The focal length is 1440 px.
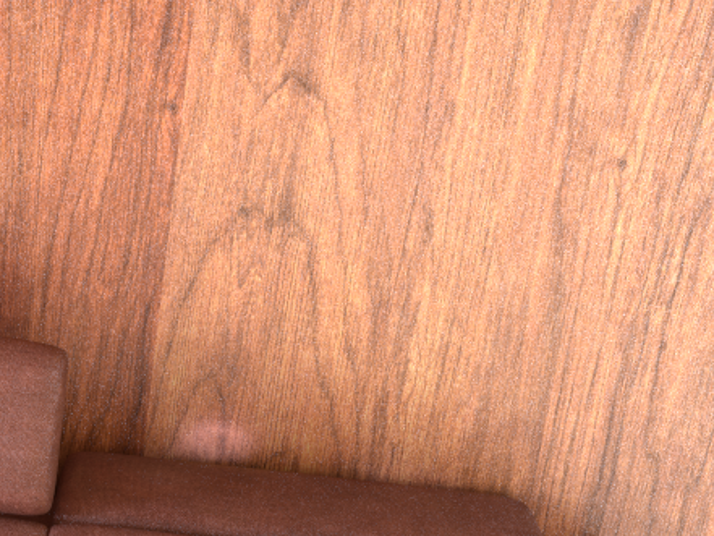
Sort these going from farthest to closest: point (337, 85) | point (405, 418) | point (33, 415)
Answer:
point (405, 418) → point (337, 85) → point (33, 415)

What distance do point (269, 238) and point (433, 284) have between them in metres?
0.23

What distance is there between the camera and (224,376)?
193 cm

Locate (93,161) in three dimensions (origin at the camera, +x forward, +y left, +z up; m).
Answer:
(1.82, 0.34, 0.14)

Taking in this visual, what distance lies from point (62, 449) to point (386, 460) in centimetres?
45

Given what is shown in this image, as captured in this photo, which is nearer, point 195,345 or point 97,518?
point 97,518

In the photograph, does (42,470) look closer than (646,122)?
Yes

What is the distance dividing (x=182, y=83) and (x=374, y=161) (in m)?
0.26

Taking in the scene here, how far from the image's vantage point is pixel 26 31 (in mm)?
1768

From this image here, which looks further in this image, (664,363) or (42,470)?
(664,363)

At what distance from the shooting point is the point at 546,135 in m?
1.87

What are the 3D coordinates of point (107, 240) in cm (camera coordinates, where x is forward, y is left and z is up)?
(186, 32, 4)

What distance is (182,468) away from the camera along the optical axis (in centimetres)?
189

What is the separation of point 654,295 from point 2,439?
0.88 meters

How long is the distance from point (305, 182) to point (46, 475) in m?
0.50

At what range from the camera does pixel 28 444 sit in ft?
5.50

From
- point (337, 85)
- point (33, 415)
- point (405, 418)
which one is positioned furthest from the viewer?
point (405, 418)

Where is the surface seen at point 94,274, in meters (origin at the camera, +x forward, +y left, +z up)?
(1.87, 0.34, -0.01)

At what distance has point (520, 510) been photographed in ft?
6.38

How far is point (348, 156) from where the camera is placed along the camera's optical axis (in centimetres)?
185

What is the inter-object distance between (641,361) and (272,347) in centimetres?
50

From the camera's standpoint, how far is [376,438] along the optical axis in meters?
1.98

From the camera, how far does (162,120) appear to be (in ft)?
5.96
